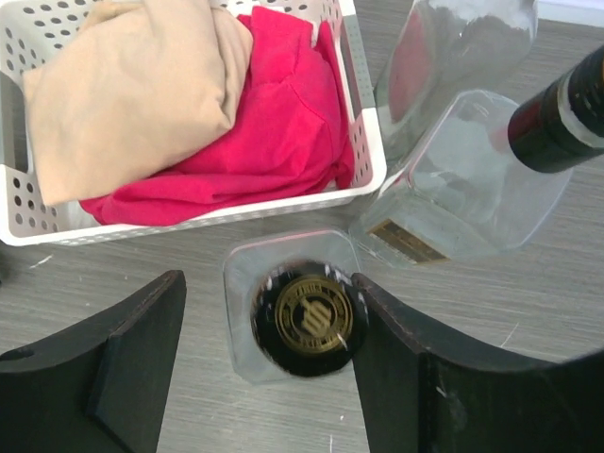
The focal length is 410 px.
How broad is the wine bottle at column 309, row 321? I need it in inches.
1.2 inches

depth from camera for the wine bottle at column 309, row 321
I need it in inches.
4.1 inches

